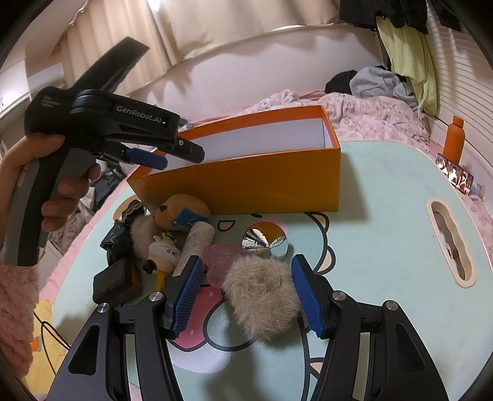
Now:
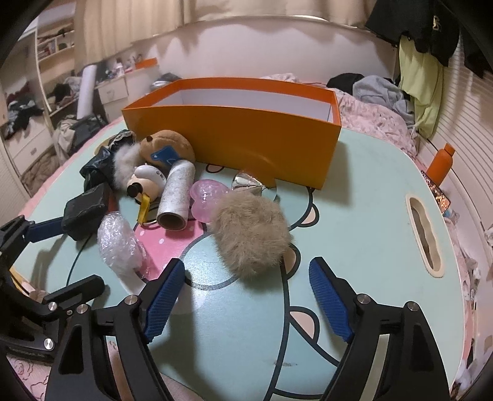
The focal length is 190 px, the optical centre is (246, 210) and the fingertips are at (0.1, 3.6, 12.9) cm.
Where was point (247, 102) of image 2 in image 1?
[247, 141]
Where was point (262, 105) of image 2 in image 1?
[259, 146]
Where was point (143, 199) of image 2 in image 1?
[158, 275]
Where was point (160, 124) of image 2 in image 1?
[168, 187]
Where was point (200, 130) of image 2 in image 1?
[208, 186]
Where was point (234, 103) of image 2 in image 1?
[233, 150]
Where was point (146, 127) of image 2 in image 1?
[155, 195]
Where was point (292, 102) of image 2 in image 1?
[290, 131]
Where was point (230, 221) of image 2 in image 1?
[239, 295]
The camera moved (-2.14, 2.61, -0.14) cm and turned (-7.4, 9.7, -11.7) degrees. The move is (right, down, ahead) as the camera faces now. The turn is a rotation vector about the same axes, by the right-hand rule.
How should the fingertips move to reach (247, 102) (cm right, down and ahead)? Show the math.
Same point in image 1: (247, 141)
Lens distortion: significant, but it mostly cancels in the depth
Without the rotation = (247, 141) rotated by (7.4, -9.7, 11.7) degrees = (231, 110)
Disparity in x = 231 - 247 = -16 px
Pixels from centre = 231 - 246 = -15 px
Depth = (focal length * move right - pixels from centre * move ahead) / disparity = (190 * (-2.14) - (-15) * (-0.14)) / (-16) = (-406.6 - 2.1) / (-16) = -408.7 / (-16) = 25.5 cm
Right of the camera ≈ 0.2 cm
Down from the camera ≈ -16.2 cm
From the fingertips = (right, down, depth) - fingertips = (0.2, -16.2, 25.5) - (0.1, 3.6, 12.9) = (0.1, -19.8, 12.6) cm
Between the fingers? no
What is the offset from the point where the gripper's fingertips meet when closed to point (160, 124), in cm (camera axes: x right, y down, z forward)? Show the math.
Same point in image 1: (168, 187)
Lens distortion: too large to triangulate
Depth ≈ 17.4 cm
Right of the camera ≈ -9.3 cm
Down from the camera ≈ -9.2 cm
From the fingertips = (right, down, depth) - fingertips = (-9.3, -9.2, 17.4) - (0.1, 3.6, 12.9) = (-9.4, -12.8, 4.5) cm
Between the fingers? no
